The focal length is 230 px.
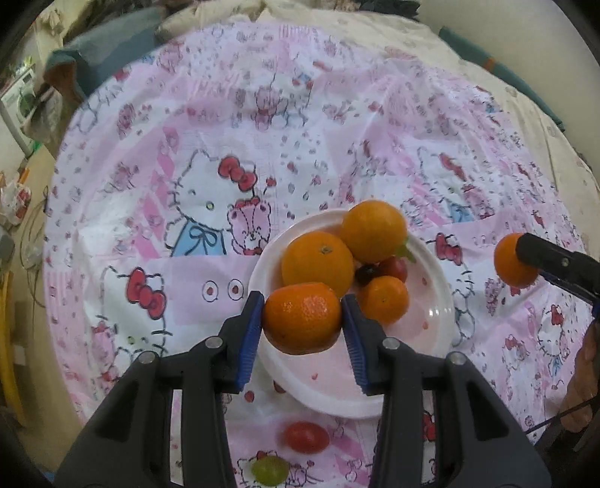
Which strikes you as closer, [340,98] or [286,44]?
[340,98]

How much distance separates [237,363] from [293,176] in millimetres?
212

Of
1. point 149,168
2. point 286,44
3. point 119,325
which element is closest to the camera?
point 119,325

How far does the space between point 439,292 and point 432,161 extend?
21.1cm

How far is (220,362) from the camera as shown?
0.069 meters

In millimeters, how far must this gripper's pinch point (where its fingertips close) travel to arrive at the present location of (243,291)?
79

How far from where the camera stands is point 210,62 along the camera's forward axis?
12.35 inches

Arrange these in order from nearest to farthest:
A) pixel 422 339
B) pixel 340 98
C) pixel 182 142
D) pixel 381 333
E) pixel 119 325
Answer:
pixel 381 333
pixel 119 325
pixel 422 339
pixel 182 142
pixel 340 98

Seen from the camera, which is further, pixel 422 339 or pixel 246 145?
pixel 246 145

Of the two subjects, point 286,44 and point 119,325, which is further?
point 286,44

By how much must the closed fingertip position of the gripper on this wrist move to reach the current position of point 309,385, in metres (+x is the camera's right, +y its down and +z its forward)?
(0.007, 0.079, 0.026)

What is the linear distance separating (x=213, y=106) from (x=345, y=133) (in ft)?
0.596

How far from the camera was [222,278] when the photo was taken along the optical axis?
0.191 meters

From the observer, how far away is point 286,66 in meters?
0.323

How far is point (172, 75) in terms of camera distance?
0.262m

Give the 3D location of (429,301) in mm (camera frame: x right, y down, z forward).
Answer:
(133, 63, 207)

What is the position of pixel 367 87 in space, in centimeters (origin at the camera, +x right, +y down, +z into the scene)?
(11.4, -26.3, 32.2)

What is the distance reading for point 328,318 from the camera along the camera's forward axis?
0.333 ft

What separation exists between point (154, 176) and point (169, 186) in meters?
0.027

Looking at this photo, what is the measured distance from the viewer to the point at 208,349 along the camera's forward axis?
0.071m

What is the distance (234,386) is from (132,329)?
152 mm

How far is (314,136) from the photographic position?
0.930 ft

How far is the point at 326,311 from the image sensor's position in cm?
10.2

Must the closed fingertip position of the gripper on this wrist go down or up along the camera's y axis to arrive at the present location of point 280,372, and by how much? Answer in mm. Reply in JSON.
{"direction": "down", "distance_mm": 63}

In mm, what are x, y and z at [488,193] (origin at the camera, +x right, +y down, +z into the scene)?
(300, -77, 274)

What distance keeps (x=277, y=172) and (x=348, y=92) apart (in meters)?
0.216

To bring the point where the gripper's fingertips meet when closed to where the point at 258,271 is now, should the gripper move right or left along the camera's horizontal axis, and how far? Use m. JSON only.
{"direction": "left", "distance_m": 0.036}
